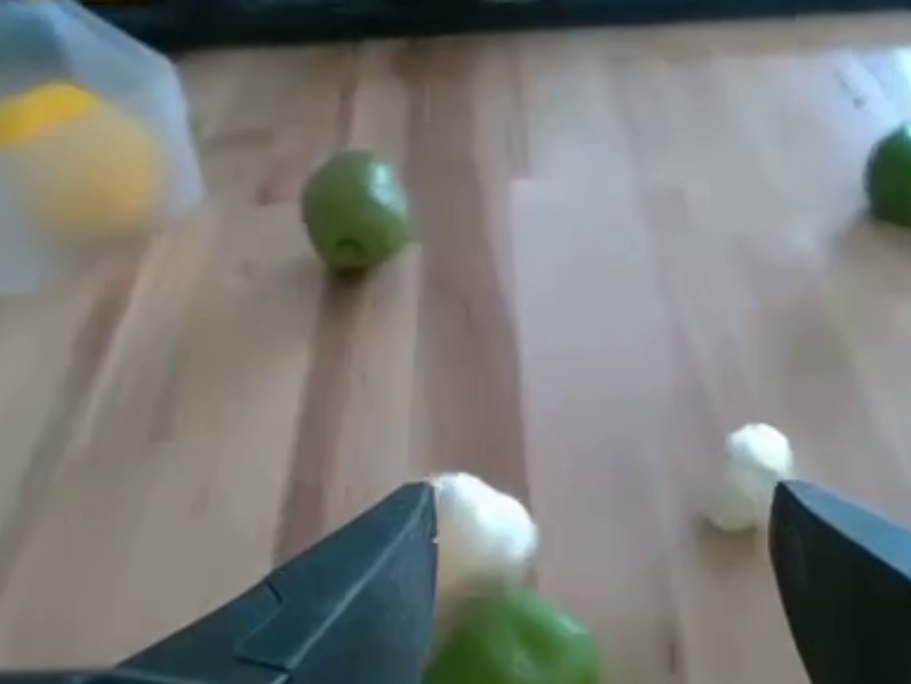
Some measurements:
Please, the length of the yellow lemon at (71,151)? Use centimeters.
Maybe 8.5 centimeters.
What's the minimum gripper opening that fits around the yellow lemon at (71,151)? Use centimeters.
roughly 6.0 centimeters
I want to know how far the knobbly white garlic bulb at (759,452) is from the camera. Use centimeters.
About 24.0 centimeters.
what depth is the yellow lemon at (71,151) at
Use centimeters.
About 32.2 centimeters from the camera.
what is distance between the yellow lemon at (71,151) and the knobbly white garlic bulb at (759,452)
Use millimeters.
Approximately 307 millimeters.
